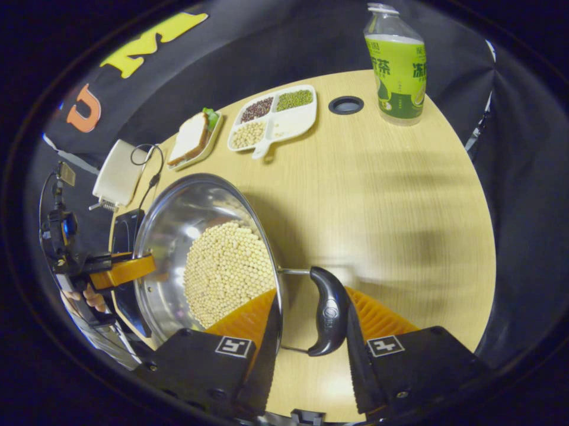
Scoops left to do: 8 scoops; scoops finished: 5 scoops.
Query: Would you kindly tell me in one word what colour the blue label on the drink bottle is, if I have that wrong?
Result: Green
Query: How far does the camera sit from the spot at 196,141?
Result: 13.1 inches.
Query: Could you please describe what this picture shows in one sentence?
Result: A gripper with orange fingers is at the handle of a metal pot holding pale round beans, on a wooden table with a sandwich, a sectioned dish of beans and a drink nearby.
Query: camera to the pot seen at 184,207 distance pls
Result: 9.5 inches.
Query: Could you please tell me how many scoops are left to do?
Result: 8 scoops
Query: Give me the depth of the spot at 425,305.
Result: 5.0 inches.
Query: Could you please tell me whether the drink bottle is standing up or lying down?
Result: The bottle is standing upright on the table.
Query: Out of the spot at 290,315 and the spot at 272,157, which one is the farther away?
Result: The spot at 272,157.
